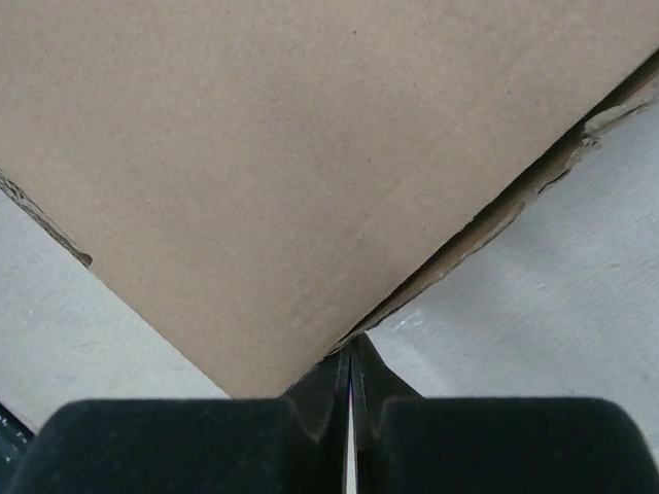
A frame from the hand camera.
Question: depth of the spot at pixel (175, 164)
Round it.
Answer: 4in

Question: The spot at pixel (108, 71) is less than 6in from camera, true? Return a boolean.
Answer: true

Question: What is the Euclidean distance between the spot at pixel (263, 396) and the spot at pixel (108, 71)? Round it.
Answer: 3in

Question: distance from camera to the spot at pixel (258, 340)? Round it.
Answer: 4in

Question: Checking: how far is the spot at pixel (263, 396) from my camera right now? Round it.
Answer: 5in

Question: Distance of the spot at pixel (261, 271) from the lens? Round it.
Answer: 4in

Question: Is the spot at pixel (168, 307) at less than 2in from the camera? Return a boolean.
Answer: false

